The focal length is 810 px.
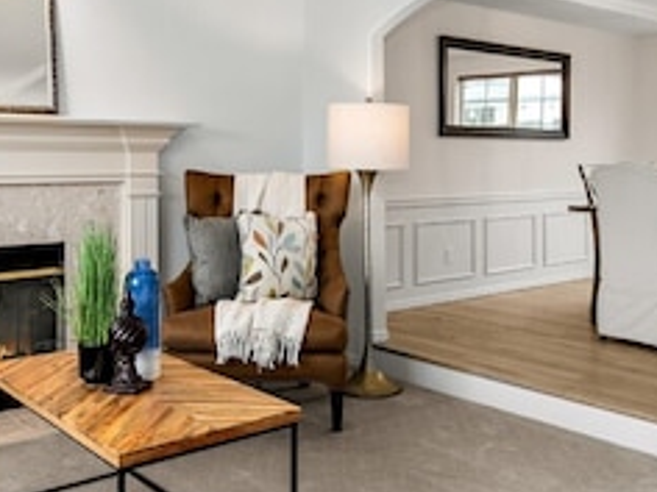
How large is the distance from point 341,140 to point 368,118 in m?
0.18

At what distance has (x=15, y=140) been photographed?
12.2 ft

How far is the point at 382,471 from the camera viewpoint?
10.3 ft

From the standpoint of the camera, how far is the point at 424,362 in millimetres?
4266

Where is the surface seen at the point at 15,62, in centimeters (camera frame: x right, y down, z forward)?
(-147, -87, 372)

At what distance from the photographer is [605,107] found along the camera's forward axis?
7245 mm

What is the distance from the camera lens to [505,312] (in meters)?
5.62

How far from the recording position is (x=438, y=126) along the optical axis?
19.0 ft

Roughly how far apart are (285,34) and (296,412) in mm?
3004

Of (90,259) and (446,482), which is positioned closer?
(90,259)

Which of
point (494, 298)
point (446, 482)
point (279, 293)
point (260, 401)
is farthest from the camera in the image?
point (494, 298)

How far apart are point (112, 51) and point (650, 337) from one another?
3311 millimetres

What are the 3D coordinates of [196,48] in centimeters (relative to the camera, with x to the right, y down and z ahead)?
(-73, -110, 437)

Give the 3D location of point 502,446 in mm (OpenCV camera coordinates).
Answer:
(699, 789, 3398)

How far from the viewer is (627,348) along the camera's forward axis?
4645 mm

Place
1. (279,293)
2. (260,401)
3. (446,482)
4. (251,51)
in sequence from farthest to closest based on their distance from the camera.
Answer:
(251,51) → (279,293) → (446,482) → (260,401)

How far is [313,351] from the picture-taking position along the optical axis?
352 cm

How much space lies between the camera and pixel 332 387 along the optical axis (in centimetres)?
357

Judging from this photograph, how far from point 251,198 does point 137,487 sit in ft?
5.13

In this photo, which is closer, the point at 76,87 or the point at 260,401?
the point at 260,401

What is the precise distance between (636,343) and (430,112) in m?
2.08

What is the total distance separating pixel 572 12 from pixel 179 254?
12.6 feet

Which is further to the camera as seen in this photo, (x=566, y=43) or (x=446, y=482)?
(x=566, y=43)
